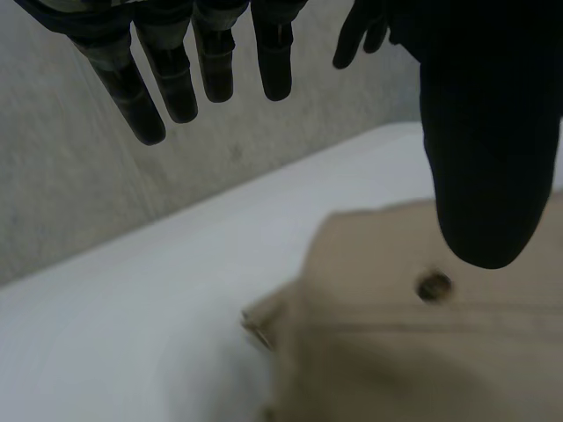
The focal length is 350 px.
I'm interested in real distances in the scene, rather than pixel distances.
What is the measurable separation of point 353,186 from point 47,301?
1.548 feet

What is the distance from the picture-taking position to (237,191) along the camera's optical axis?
737mm

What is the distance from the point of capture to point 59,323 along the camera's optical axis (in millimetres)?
403

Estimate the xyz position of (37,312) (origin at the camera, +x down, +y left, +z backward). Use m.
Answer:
(0.130, 0.323, -0.451)

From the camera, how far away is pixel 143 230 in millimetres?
666

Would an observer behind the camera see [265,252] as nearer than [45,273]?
Yes

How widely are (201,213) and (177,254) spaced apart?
0.174 metres

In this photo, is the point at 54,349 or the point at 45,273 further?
the point at 45,273

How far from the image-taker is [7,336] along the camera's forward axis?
1.361 ft

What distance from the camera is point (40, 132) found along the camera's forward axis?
0.581m

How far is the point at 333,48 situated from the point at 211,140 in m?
0.383

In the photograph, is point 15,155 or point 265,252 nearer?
point 265,252

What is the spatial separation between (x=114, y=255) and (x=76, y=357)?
0.264 metres

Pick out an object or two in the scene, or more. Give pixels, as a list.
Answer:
- shorts (422,344)
- button (435,285)

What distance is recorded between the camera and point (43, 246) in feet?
2.010

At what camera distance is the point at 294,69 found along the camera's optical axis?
792mm

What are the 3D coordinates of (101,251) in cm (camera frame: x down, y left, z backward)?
(6.8, 32.5, -61.8)

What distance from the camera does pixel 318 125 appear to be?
852 millimetres
